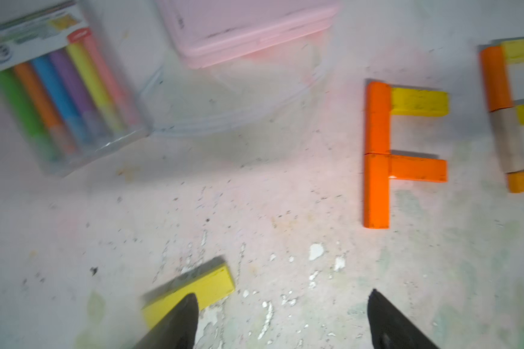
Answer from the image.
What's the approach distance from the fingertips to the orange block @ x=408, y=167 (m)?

0.181 m

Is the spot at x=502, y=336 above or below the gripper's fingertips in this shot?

below

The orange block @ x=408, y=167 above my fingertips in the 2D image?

yes

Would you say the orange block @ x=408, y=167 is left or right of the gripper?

right

